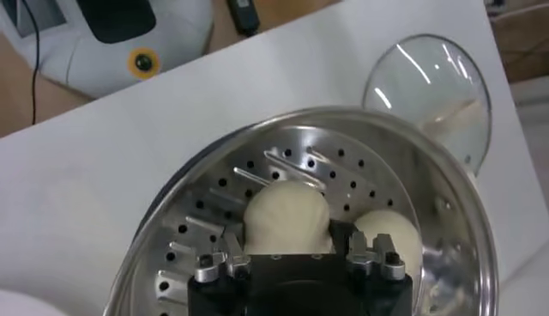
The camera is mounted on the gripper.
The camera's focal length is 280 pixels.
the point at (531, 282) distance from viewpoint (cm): 54.3
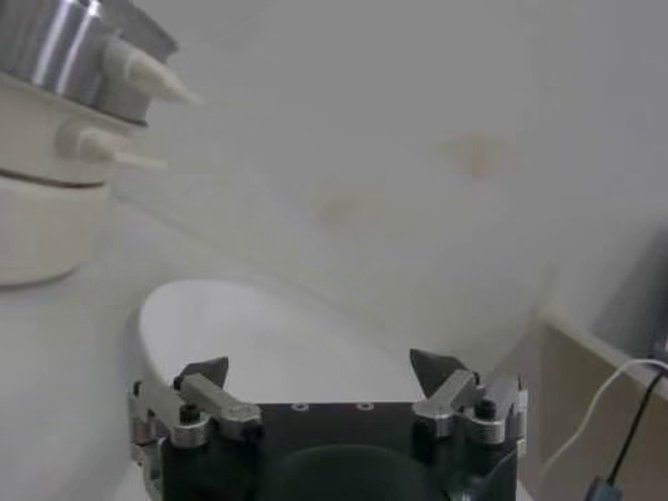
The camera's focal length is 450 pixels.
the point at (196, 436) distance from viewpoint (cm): 13.6
